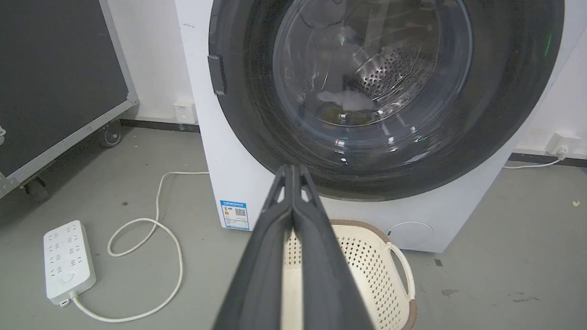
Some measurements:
Distance of the point at (525, 218) relative to the point at (40, 161)? [millimetres] -> The point at (40, 161) and the point at (525, 218) sit about 1583 millimetres from each other.
Not the pixel distance, the real one: how far is the point at (384, 18) from the point at (244, 185)? [millimetres] -> The segment joining the point at (384, 18) and the point at (244, 185) has a length of 429 millimetres.
Please identify which of the point at (101, 104) and the point at (384, 18) is nearest the camera. -> In this photo, of the point at (101, 104) and the point at (384, 18), the one closer to the camera is the point at (384, 18).
Judge whether the point at (272, 36) lies more than 240 millimetres away from the camera. -> yes
Determine whether the point at (244, 185) is positioned at a distance of less than 1300 millimetres from the camera. -> yes
Depth check: which is nearer the camera, the point at (525, 218) or the point at (220, 17)? -> For the point at (525, 218) versus the point at (220, 17), closer to the camera is the point at (220, 17).
i need the depth for the point at (40, 161)
[millimetres] -> The range from the camera to the point at (40, 161) is 698 millimetres.
